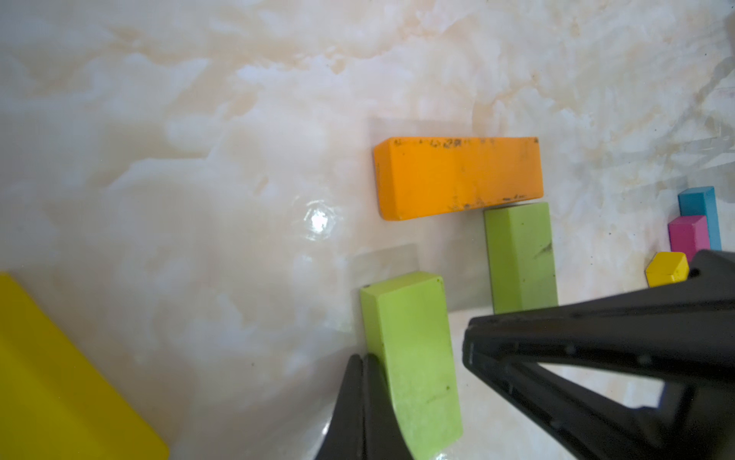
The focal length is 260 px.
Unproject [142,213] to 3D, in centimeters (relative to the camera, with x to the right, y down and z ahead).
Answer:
(-6.2, -0.3, 7.2)

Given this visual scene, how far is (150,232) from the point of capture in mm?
73

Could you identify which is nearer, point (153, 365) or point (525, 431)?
point (153, 365)

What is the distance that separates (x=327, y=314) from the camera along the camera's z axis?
0.094 meters

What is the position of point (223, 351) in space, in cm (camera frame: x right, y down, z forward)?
(-4.4, 3.7, 8.0)

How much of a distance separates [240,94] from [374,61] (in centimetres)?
5.4

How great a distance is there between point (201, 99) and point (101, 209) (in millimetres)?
39

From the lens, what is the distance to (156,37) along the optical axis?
2.94 inches

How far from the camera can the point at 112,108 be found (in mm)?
70

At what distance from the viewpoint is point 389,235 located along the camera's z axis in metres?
0.106

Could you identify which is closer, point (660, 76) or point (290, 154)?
point (290, 154)

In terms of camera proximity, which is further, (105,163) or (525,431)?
(525,431)

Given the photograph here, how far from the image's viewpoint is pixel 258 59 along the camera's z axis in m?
0.086

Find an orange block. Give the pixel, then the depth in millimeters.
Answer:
(458, 177), 103 millimeters

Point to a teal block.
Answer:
(699, 207)

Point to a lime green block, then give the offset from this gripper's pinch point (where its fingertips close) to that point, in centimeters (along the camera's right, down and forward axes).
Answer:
(519, 259), offset (7.1, -3.5, 2.2)

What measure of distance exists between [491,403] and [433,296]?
0.261 feet

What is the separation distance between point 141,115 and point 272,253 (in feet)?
0.170

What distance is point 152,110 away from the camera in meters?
0.074

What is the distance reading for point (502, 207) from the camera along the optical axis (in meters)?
0.121
